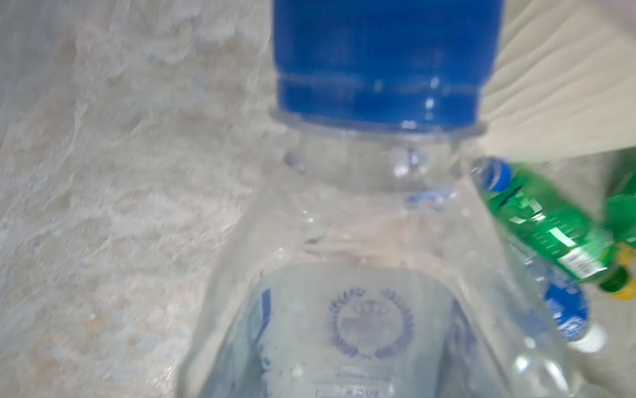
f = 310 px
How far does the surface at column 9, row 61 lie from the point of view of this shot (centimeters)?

Around 28.3 cm.

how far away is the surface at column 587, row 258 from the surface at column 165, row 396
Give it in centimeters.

Around 38.4 cm.

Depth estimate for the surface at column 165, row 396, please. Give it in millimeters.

Around 274 mm.

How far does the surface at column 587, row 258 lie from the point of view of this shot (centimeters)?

Around 26.1 cm.

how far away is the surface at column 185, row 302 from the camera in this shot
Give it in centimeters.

Around 28.1 cm.

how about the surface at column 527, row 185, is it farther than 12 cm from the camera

Yes.

